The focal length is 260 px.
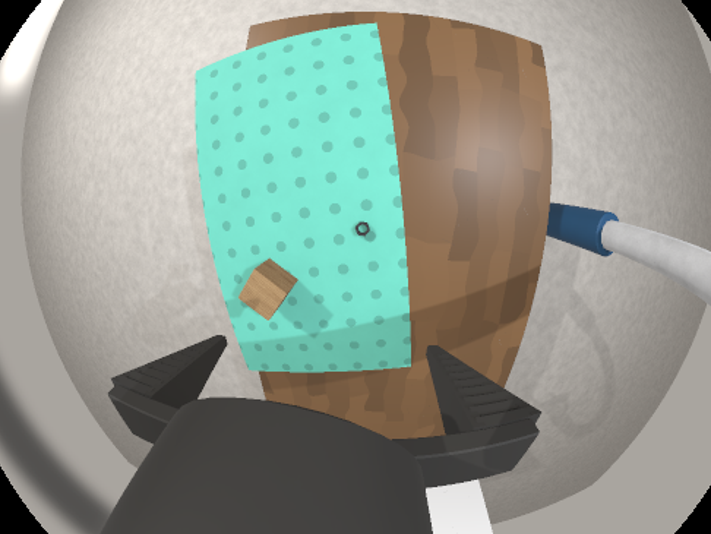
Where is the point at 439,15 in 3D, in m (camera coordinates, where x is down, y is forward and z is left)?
(-1.133, 0.717, -0.371)

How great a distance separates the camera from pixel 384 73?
0.31 m

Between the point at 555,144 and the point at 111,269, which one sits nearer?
the point at 555,144

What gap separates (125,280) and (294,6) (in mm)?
1859

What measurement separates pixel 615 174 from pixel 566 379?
4.407ft

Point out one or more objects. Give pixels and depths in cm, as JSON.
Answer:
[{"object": "block", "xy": [266, 288], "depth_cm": 35.5}]

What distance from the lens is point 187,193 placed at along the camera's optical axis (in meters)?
1.04

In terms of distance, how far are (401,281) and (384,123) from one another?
243 millimetres

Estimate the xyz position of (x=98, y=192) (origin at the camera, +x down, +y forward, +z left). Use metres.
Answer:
(-0.488, 1.061, 1.728)

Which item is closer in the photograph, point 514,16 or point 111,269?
point 514,16

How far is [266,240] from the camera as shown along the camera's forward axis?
396 mm

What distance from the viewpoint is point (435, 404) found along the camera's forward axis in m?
0.48

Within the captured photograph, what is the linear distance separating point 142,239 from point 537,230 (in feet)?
5.65

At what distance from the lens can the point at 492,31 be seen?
0.26 m

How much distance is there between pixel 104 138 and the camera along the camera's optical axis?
95.3 centimetres

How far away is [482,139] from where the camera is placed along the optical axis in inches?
12.85

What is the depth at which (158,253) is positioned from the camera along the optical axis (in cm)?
114.4

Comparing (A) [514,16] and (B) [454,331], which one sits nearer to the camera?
(B) [454,331]
